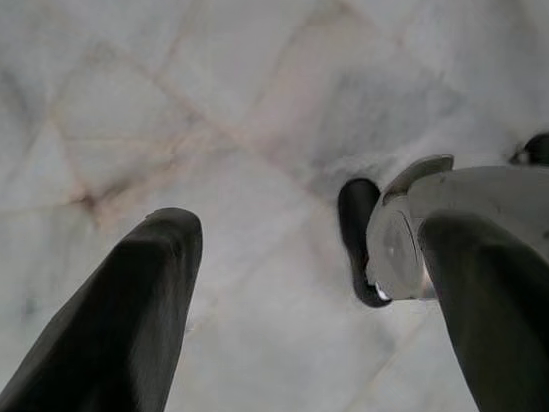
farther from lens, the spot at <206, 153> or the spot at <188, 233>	The spot at <206, 153>.
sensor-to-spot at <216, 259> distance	64cm.
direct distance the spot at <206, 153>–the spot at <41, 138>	25cm.
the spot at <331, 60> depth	58cm.
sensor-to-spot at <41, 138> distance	63cm.
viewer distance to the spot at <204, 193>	62cm.
